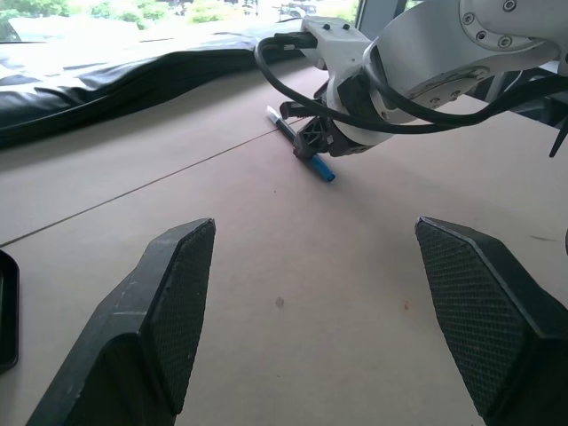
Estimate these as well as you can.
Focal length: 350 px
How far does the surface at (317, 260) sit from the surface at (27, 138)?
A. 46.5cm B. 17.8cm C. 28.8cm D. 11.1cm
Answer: C.
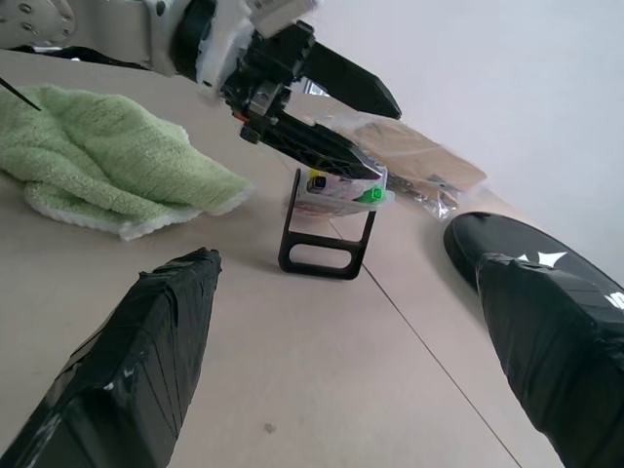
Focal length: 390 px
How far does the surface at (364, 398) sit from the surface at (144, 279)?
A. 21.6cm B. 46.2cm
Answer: A.
